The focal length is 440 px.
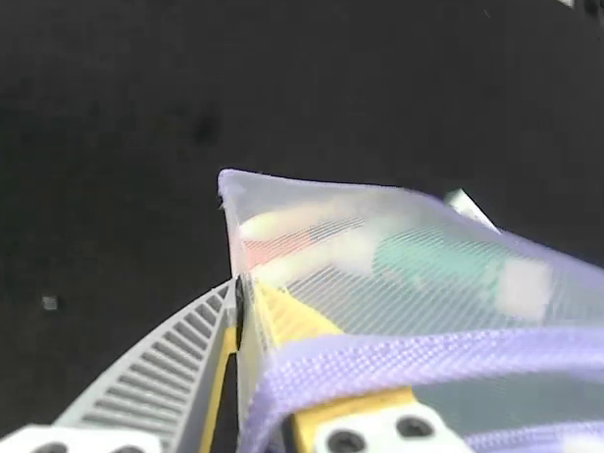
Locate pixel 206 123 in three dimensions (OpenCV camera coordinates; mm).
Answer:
(-58, -63, 270)

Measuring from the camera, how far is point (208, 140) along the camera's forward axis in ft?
0.886

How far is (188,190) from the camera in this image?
26.7cm

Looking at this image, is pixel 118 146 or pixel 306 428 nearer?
pixel 306 428

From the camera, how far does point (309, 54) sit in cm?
28.5

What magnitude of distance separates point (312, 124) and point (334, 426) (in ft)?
0.757

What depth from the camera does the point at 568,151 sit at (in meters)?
0.329

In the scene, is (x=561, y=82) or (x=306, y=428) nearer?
(x=306, y=428)

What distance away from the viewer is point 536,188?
1.061 feet

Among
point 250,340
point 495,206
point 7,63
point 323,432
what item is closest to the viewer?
point 323,432

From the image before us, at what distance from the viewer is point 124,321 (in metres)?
0.257

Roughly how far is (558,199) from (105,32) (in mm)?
321

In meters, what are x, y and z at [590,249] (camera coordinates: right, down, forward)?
(0.212, 0.017, 0.335)

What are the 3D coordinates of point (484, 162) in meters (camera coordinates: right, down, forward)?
(0.127, -0.045, 0.314)

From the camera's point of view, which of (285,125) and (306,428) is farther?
(285,125)

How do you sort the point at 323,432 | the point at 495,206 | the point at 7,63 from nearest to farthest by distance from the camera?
the point at 323,432
the point at 7,63
the point at 495,206

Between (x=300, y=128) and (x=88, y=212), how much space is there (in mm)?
136

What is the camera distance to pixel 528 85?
32.1cm

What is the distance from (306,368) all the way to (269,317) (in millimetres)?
24

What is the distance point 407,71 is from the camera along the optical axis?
0.300 metres

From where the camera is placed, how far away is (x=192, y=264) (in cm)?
26.7

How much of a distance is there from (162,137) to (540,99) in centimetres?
26.4
